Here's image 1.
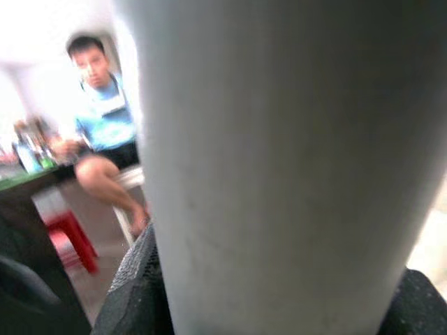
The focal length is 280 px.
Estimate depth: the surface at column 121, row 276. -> Somewhere near 6.6 centimeters.
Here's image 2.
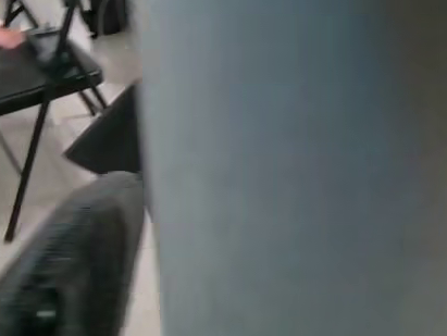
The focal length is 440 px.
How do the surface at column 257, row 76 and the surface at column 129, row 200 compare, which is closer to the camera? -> The surface at column 257, row 76 is nearer.
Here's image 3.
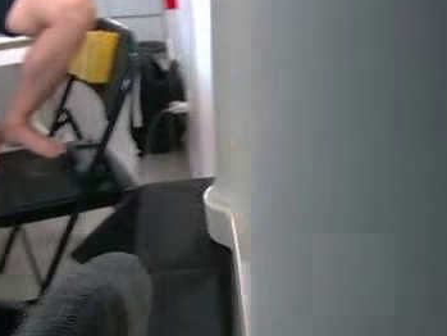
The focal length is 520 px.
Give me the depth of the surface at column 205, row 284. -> That's 37.2 centimeters.
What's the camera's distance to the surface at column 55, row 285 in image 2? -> Roughly 6.5 centimeters from the viewpoint.
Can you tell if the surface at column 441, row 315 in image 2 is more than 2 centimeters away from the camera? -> yes
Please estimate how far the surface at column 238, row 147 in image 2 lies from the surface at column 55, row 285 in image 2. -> Somewhere around 3.7 centimeters.
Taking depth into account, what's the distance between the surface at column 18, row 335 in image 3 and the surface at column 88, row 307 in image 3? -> Around 1.0 centimeters.
